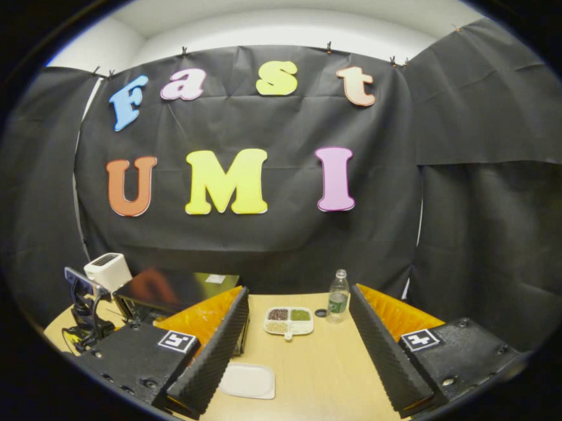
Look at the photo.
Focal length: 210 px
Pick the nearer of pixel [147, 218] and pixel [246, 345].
pixel [246, 345]
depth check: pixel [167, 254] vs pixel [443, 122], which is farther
pixel [167, 254]
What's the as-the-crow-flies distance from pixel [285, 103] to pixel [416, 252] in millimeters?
1007
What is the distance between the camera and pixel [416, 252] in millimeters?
835
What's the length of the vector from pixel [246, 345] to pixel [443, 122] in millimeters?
1175
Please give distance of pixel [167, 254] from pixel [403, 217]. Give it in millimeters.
1090
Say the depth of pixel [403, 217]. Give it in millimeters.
820
